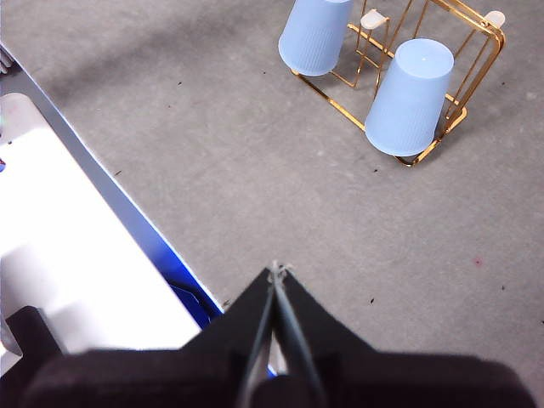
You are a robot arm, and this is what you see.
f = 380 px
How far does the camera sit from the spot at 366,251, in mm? 448 mm
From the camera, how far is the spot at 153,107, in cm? 52.5 cm
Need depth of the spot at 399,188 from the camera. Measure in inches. 18.9 in
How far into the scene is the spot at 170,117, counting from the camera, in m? 0.519 m
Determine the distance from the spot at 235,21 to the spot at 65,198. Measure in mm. 355 mm
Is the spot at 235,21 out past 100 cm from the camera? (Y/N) N
